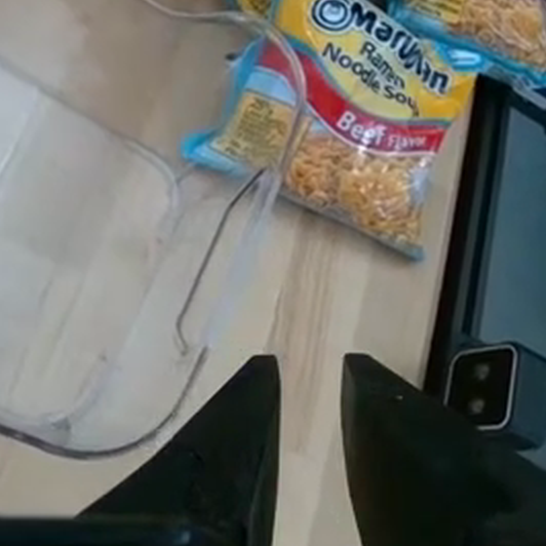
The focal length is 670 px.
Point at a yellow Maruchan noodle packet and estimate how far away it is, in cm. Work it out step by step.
Position in the image: (391, 91)
Opposite edges: (302, 202), (385, 14)
Size in the image = √((385 − 302)² + (202 − 14)²) = 206 px
Actual size ≈ 10.2 cm
Distance = focal length × actual size ÷ size in the image = 670 × 10.2 ÷ 206 = 33.2 cm
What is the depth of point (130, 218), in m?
0.321
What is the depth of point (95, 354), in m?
0.296
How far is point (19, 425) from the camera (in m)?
0.275
